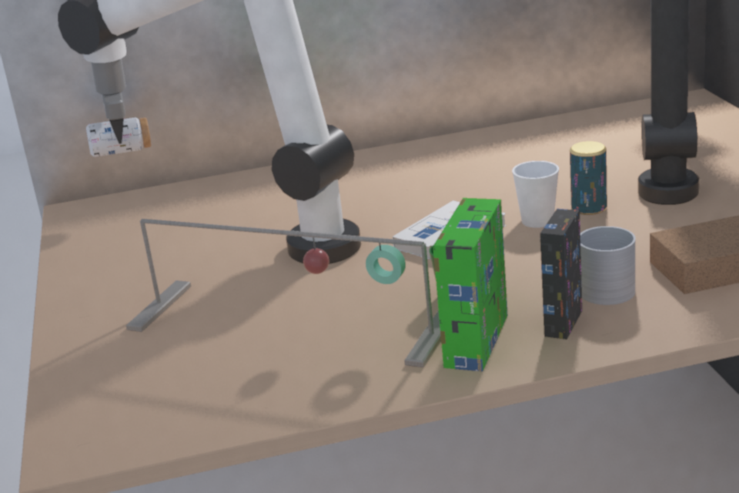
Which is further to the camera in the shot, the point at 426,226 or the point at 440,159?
the point at 440,159

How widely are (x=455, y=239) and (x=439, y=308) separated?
0.106 meters

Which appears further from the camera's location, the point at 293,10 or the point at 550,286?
the point at 293,10

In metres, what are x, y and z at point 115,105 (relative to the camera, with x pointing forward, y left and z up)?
(2.144, 0.475, 0.263)

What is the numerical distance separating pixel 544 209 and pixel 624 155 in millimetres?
372

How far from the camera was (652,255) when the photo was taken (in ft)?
6.209

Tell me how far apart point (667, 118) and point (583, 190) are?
0.195m

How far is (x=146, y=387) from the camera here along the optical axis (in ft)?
5.623

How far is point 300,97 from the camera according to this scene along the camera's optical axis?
6.341 feet

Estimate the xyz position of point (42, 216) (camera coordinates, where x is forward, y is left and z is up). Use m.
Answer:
(2.366, 0.676, 0.061)

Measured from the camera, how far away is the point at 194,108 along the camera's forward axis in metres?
2.403

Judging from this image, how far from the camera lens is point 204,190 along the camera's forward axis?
240.0 cm

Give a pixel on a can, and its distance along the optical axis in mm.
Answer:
(588, 177), 2063 mm

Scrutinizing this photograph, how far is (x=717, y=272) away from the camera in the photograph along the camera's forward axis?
70.79 inches

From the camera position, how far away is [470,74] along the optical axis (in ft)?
8.233

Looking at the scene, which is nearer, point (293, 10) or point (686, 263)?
point (686, 263)

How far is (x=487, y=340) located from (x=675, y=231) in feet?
1.383

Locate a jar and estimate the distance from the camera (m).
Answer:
[108,140], 2.209 m

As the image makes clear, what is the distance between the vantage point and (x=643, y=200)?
2.132 meters
